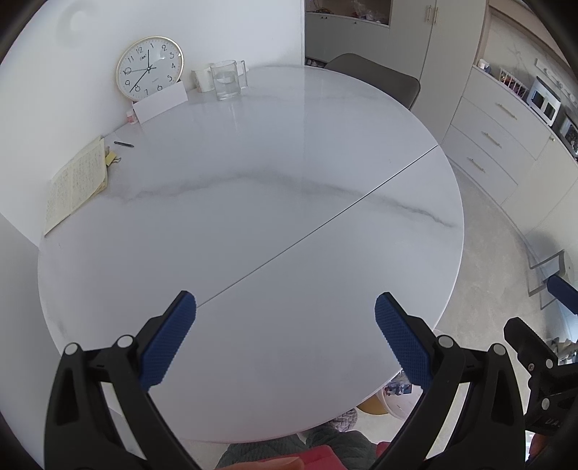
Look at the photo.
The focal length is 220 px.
> Which one is more distant from the lens: the spot at pixel (419, 139) or the spot at pixel (385, 312)?
The spot at pixel (419, 139)
> Hey, which is nearer the camera, the spot at pixel (404, 98) or the spot at pixel (146, 166)?
The spot at pixel (146, 166)
> Estimate how far from the lens the spot at pixel (205, 306) is. I need it in centimeters. A rough figure will do.
29 cm
> does the spot at pixel (442, 98) sit further than 250 cm away from the lens
Return a boolean.
False
